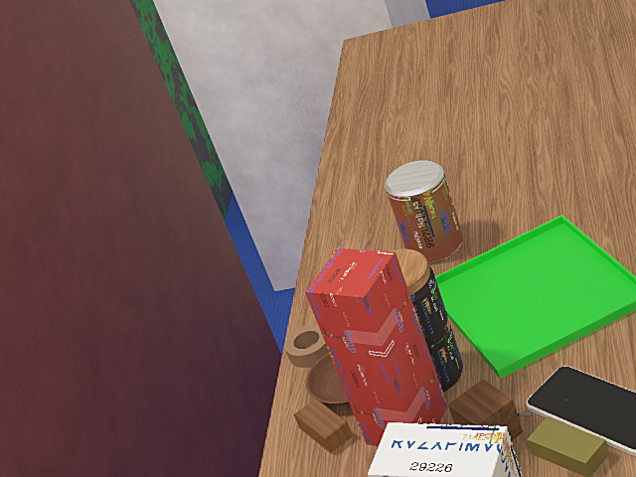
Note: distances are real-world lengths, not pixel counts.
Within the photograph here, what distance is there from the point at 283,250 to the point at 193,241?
0.726m

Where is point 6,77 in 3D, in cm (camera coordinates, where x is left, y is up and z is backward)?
(42.7, 22.2, -161.4)

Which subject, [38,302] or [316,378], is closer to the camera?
[316,378]

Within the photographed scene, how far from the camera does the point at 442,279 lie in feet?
4.647

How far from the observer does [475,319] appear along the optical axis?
4.397ft

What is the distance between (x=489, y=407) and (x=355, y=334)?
154 millimetres

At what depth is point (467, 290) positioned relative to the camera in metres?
1.388

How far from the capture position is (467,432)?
1.097 metres

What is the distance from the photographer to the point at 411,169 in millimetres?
1439

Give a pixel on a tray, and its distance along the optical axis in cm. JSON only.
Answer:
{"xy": [536, 294], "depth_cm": 134.3}

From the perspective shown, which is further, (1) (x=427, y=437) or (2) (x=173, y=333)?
(2) (x=173, y=333)

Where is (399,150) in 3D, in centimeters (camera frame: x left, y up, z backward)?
(-11.9, 12.8, -170.8)

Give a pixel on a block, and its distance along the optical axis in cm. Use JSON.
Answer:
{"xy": [567, 447], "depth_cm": 111.6}

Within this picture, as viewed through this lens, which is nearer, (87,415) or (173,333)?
(87,415)

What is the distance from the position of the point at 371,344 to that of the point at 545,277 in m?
0.323

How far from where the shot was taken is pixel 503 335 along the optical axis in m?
1.303

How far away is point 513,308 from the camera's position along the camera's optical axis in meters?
1.335

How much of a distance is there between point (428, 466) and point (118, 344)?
2.696 ft

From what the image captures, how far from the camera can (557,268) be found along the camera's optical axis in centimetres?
136.8
